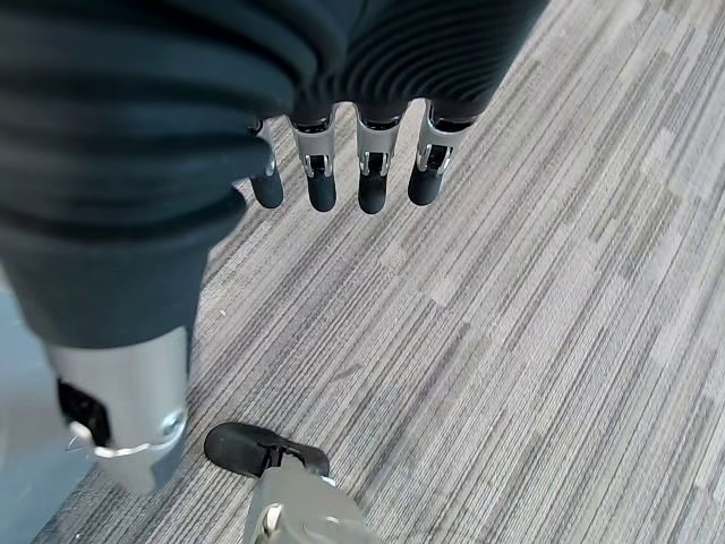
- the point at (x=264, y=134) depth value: 80 millimetres
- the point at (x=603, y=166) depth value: 669 millimetres
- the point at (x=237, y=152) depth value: 57 millimetres
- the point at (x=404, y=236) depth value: 608 millimetres
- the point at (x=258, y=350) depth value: 548 millimetres
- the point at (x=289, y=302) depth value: 567 millimetres
